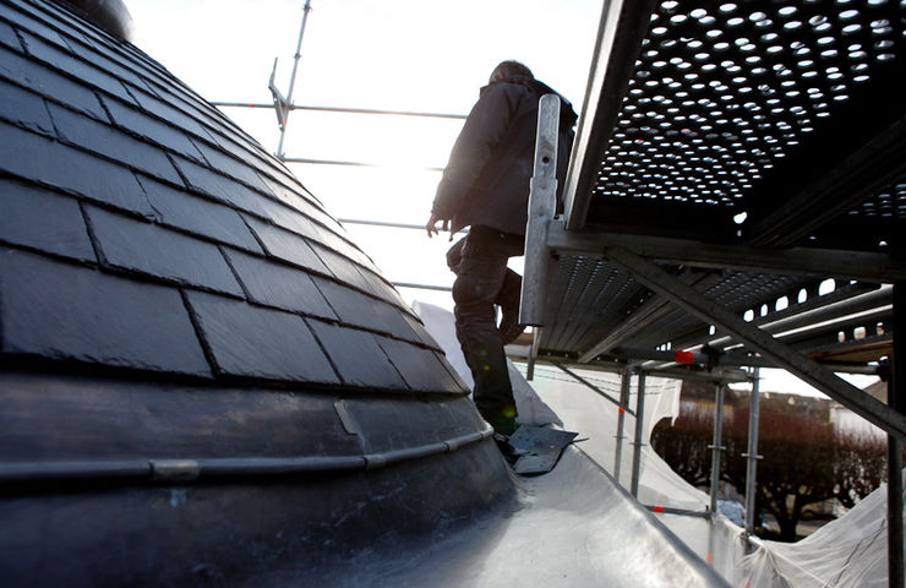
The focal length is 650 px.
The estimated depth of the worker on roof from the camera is 2.96 m.
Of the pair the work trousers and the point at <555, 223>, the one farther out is the work trousers.
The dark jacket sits 3.13 m from the camera.
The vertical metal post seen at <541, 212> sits 2.31 m from the camera.
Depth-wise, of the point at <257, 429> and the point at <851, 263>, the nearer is the point at <257, 429>.
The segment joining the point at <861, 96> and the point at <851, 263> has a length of 0.70 m.
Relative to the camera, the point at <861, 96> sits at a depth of 1.62 m.
